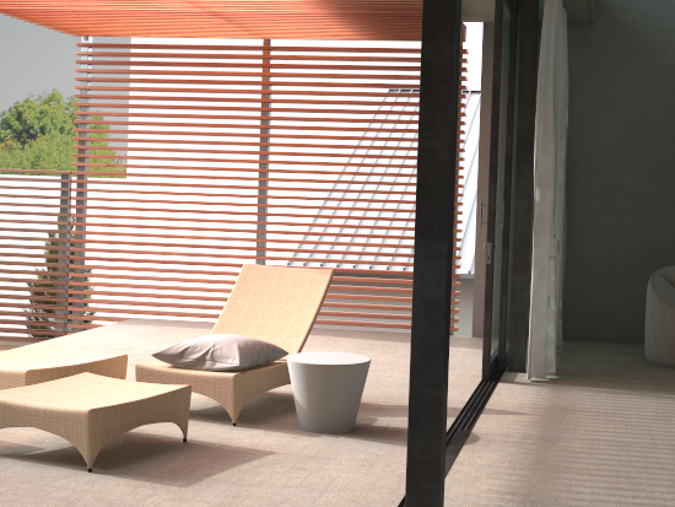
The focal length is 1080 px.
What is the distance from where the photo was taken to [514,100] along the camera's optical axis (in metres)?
8.40

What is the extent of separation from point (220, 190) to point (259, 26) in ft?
33.7

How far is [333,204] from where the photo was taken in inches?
594

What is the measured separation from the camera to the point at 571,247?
32.7ft

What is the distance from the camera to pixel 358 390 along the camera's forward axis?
6.08 m

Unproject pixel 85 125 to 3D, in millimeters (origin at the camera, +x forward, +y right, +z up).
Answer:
(11146, -2519, 1290)

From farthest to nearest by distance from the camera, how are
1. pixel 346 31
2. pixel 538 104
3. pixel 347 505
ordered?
pixel 346 31
pixel 538 104
pixel 347 505

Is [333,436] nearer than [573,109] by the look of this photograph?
Yes

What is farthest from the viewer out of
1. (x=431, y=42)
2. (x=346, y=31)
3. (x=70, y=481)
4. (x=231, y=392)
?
(x=346, y=31)

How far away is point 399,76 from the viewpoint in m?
10.3

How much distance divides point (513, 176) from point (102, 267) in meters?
4.59

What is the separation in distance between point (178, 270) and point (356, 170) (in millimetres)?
5557

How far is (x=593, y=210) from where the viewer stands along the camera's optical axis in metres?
9.88

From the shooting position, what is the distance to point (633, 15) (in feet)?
31.9

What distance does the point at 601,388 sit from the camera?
749cm

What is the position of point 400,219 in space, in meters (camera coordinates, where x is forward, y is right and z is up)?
(10.38, 0.61, 0.33)

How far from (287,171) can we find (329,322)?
1.52 meters

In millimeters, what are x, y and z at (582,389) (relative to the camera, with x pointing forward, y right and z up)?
(7435, 1695, -944)

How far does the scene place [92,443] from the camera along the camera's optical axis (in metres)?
5.17

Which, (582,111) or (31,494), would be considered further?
(582,111)

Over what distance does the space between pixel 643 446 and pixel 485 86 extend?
5033 millimetres

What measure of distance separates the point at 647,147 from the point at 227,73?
412 centimetres

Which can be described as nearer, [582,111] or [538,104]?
[538,104]
